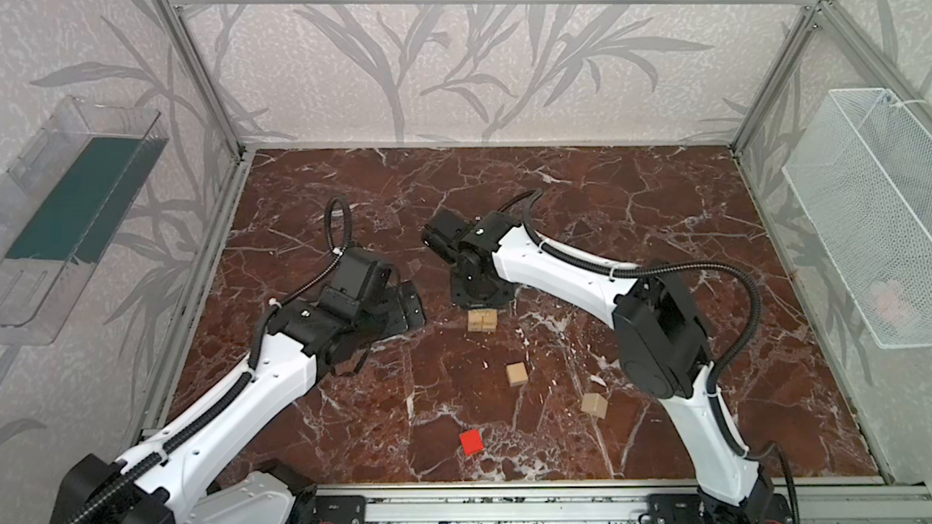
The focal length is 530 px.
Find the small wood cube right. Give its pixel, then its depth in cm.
(594, 403), 85.0 cm
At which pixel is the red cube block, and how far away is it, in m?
(472, 443), 0.819 m
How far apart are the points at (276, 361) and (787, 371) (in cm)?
83.9
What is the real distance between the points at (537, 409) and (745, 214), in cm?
63.2
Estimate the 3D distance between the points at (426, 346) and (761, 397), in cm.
56.4
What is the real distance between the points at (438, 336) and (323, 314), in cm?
38.1
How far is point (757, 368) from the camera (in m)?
0.907
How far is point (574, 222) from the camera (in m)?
1.106
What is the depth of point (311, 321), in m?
0.583
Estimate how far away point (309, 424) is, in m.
0.848
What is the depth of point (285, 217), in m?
1.119
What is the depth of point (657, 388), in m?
0.566
